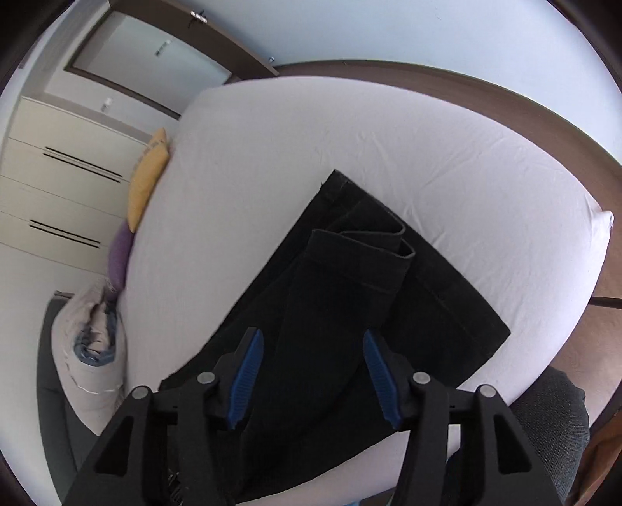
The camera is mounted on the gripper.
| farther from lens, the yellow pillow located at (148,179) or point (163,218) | The yellow pillow located at (148,179). |
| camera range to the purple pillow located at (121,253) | 89.7 cm. |
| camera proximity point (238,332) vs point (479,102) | Point (238,332). |
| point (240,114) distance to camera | 41.9 cm. |
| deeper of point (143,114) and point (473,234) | Point (143,114). |
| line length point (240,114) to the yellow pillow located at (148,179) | 69.0 cm. |
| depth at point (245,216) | 30.2 cm. |
